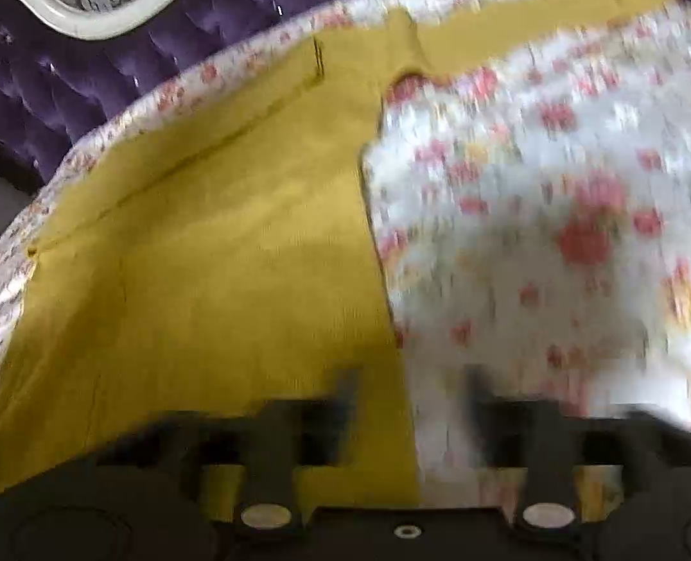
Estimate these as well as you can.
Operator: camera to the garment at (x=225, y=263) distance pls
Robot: Roughly 26.3 centimeters.
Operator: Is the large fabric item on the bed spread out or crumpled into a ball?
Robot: It is spread out mostly flat on the bed.
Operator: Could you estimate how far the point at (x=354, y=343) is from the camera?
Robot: Around 20.6 centimeters.
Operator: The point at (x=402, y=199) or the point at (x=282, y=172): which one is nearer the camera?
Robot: The point at (x=402, y=199) sits closer.
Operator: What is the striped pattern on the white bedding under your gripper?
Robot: The white bedding isn't striped; it has a floral print with pink and red flowers.
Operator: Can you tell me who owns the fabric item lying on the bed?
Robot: I can't tell who owns it from this photo.
